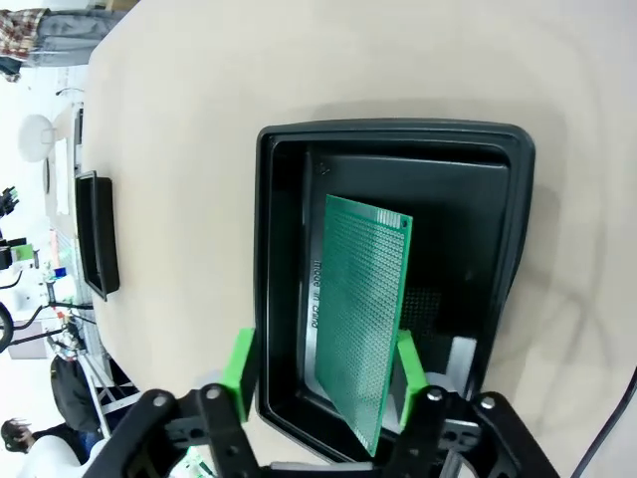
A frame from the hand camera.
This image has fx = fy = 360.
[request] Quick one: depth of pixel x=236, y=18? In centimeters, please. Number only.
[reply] 23.1
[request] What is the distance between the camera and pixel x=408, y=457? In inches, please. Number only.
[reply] 2.9
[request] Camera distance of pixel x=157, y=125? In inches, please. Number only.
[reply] 13.0
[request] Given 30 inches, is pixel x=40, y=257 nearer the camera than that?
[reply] no
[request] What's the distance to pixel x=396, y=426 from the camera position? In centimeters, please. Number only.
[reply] 19.1
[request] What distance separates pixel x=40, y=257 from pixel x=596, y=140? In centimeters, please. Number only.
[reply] 257.4
